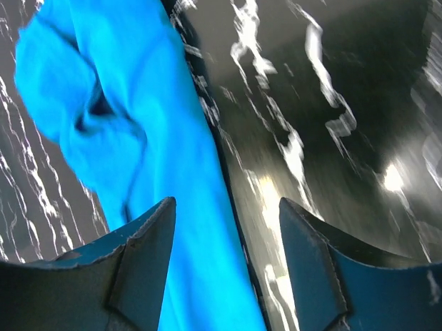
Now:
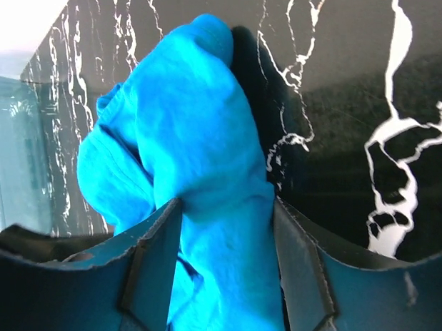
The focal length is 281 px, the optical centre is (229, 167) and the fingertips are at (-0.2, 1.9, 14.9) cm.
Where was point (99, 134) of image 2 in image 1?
[39, 26]
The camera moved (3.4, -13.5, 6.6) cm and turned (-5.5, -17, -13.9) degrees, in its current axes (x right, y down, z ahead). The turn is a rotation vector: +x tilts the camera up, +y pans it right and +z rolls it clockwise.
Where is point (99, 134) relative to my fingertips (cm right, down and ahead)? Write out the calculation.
In image 1: (39, 26)
Lens distortion: small
Corrected for the turn = (39, 26) rotated by (5.5, 17, 13.9) degrees = (173, -19)
Shift in y = -19 - 134 = -153 px
Pixels from centre = -19 - 167 = -186 px
Depth = (focal length · move down - pixels from centre · move ahead) / shift = (281 · (-13.5) - (-186) · 6.6) / (-153) = (-3793.5 - (-1227.6)) / (-153) = -2565.9 / (-153) = 16.8 cm
Right of the camera = (x - centre x) · depth / focal length = (99 - 229) · 16.8 / 281 = -7.8 cm
Down from the camera = (y - centre y) · depth / focal length = (134 - 167) · 16.8 / 281 = -2.0 cm
From the fingertips = (right, down, depth) - fingertips = (-7.8, -2.0, 16.8) - (-0.2, 1.9, 14.9) = (-7.6, -3.9, 1.9) cm
Would closing now pinch that exact spot? no
